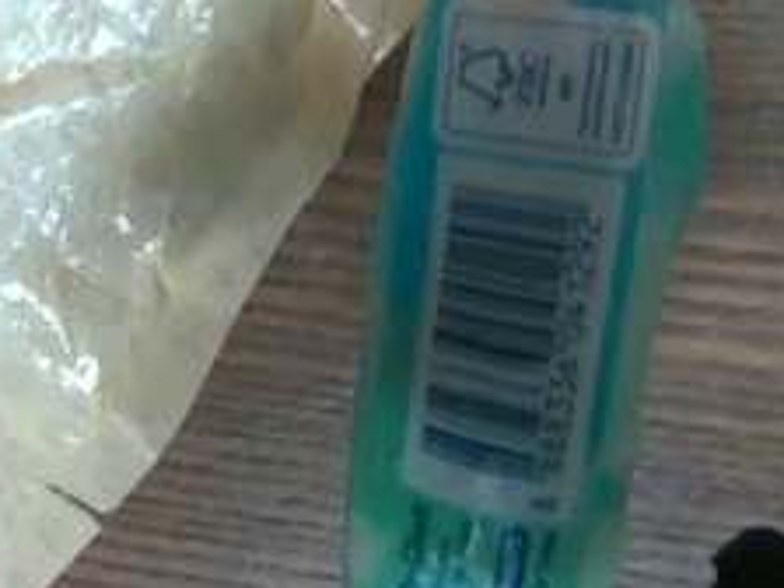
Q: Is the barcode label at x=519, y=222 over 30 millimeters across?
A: Nope
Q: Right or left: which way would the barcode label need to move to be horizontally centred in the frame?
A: Left
